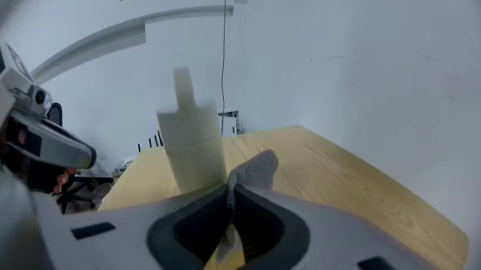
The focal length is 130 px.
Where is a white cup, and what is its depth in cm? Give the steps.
Position in the image: (191, 141)
Endpoints: (162, 134), (217, 123)
Apparent size = √((217 - 162)² + (134 - 123)²) = 56 px
Real size ≈ 5.0 cm
Depth = focal length · real size / apparent size = 130 · 5.0 / 56 = 11.6 cm
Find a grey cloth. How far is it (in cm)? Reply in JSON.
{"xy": [251, 168], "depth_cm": 11.9}
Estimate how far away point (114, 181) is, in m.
0.875
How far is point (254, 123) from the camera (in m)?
1.033
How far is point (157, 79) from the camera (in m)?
0.897
